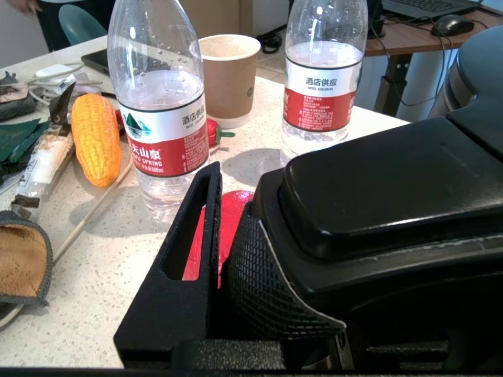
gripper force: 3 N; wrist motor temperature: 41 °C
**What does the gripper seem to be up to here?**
Reaching for a red object

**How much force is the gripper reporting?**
The gripper is reporting a force of 3 N.

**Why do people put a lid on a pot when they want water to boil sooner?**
A lid traps heat and steam, so the water warms up faster.

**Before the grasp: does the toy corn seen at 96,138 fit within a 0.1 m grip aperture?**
Yes

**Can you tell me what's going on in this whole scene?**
A black gripper reaches over a pale speckled table with a red object by its jaws. Around it are bottles, a brown cup, an ear of corn and assorted clutter. Behind the table there is a desk with a computer mouse, and part of a person is visible at the top left.

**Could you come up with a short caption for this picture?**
Robot gripper over a cluttered table

